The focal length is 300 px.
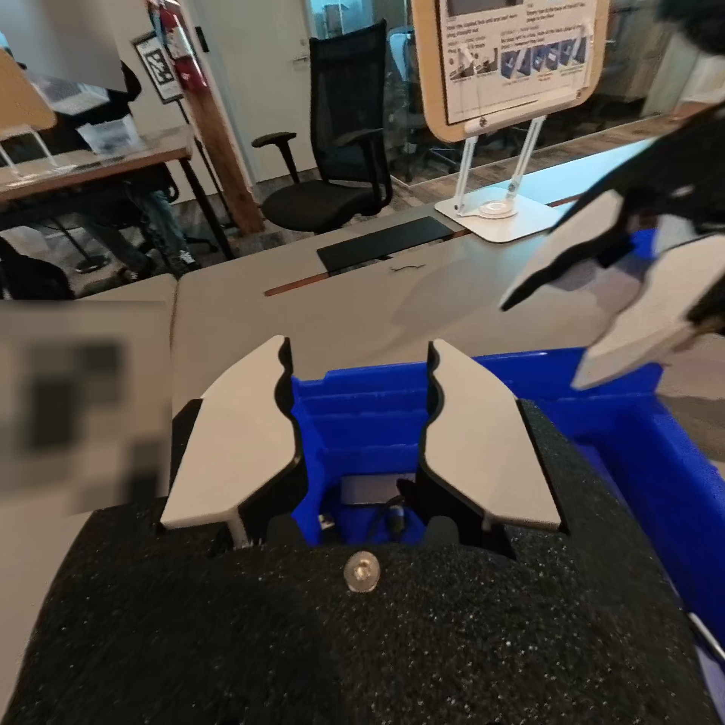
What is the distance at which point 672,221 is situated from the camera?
170 mm

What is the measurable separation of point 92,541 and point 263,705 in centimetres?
4.3

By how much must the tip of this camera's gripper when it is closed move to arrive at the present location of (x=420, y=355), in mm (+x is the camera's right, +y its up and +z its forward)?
(72, -2, 234)

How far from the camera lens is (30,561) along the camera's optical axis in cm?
26.1

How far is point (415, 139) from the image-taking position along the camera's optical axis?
2576 mm

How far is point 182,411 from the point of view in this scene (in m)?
0.086

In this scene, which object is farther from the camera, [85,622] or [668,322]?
[668,322]

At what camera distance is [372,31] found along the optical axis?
1.222 meters

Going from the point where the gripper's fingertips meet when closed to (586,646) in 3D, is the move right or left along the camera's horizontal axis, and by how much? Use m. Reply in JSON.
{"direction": "right", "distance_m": 0.031}

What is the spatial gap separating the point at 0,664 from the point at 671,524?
0.483 metres

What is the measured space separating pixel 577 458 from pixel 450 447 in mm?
29

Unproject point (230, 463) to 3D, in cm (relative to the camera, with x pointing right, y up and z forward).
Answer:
(-3.1, -2.3, 7.0)

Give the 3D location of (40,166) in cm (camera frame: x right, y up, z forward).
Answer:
(-145.3, 88.4, 137.3)

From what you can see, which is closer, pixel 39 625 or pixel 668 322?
pixel 39 625

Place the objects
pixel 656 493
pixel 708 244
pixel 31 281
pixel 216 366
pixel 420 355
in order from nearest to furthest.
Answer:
pixel 708 244, pixel 656 493, pixel 420 355, pixel 216 366, pixel 31 281

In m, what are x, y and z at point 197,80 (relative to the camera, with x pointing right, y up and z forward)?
(-0.937, 1.602, 1.728)

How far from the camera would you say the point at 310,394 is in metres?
0.245

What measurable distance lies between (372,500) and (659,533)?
20.9cm

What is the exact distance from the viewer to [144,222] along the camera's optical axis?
74.54 inches

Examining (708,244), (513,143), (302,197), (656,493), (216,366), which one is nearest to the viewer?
(708,244)

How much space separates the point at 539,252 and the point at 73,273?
332.8cm

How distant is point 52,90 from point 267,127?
2290 millimetres

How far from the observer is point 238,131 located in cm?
306.1

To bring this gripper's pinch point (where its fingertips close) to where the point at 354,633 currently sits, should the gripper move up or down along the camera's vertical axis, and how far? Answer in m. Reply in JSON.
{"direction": "down", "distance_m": 0.047}

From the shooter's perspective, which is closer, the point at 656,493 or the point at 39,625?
the point at 39,625

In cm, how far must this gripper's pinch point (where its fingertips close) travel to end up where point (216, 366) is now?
33.5

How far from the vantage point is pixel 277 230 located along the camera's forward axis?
8.067 ft
